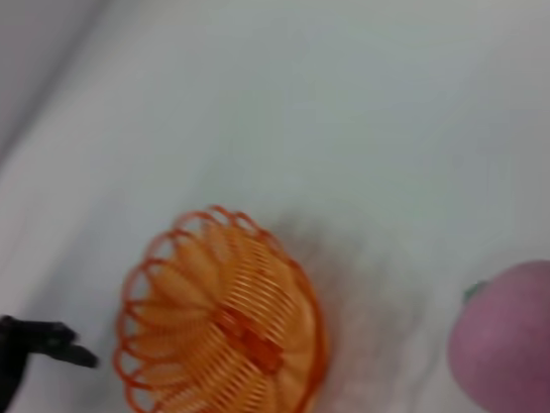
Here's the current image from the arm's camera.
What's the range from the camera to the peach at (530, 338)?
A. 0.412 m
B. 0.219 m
B. 0.219 m

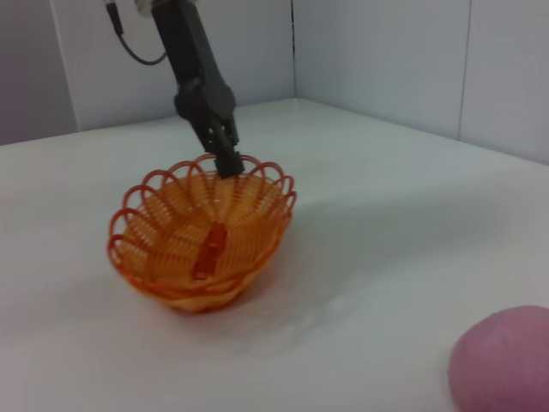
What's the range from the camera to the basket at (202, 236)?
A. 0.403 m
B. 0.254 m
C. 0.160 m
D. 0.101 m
A. 0.403 m

